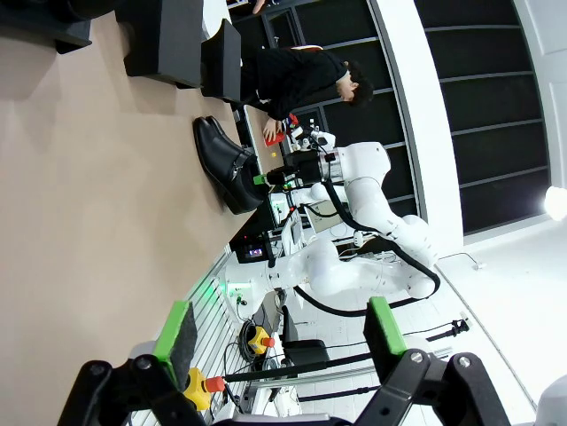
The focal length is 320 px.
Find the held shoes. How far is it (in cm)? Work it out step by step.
Position in the image: (222, 160)
Endpoints: (202, 116), (256, 207)
Apparent size = sqrt((256 - 202)**2 + (207 - 116)**2) = 106 px
Physical size ~ 26.5 cm
Distance = focal length * physical size / apparent size = 320 * 26.5 / 106 = 80.0 cm
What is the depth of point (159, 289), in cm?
46.2
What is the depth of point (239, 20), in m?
3.993
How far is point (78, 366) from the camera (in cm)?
26.3
